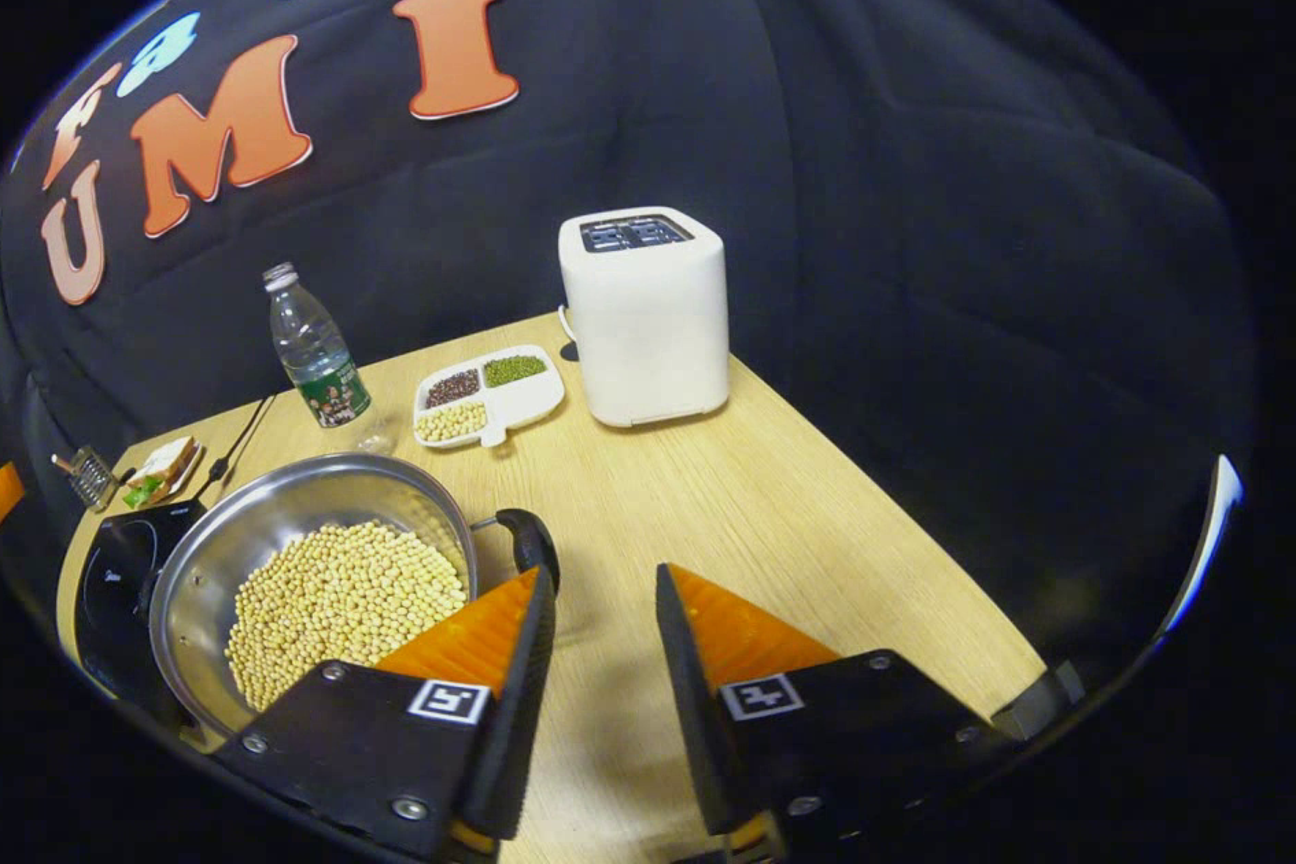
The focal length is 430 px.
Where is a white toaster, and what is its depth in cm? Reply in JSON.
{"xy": [641, 258], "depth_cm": 26.1}
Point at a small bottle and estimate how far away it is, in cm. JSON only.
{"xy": [305, 333], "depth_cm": 27.8}
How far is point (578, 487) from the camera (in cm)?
29.0
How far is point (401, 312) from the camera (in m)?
0.580
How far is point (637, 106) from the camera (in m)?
0.495
